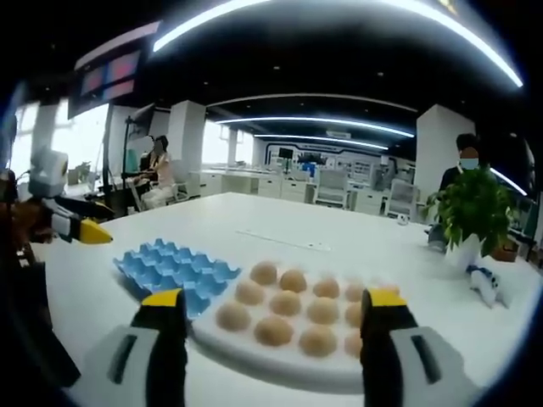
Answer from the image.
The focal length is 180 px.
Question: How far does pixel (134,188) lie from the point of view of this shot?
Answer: 5.3ft

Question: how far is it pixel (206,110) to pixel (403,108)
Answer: 16.3ft

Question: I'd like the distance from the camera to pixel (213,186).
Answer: 10.7ft

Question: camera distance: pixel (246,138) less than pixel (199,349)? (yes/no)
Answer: No

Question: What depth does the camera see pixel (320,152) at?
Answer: 18.5ft

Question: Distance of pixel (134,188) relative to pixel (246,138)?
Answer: 15.4ft

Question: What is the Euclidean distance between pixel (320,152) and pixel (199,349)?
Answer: 20.1ft

